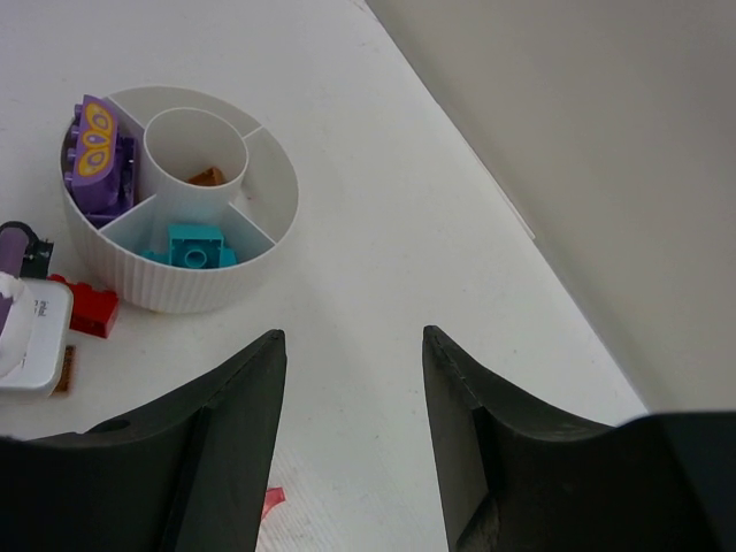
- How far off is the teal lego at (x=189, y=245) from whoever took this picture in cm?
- Roughly 27.9 cm
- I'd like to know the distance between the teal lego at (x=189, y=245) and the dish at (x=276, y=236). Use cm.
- Roughly 6.4 cm
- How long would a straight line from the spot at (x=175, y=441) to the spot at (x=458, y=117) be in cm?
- Roughly 65.5 cm
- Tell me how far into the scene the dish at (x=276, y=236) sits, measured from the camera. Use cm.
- Roughly 32.3 cm
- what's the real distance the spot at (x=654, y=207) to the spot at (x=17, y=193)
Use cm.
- Roughly 60.8 cm
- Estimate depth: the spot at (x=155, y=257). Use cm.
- Roughly 29.7 cm
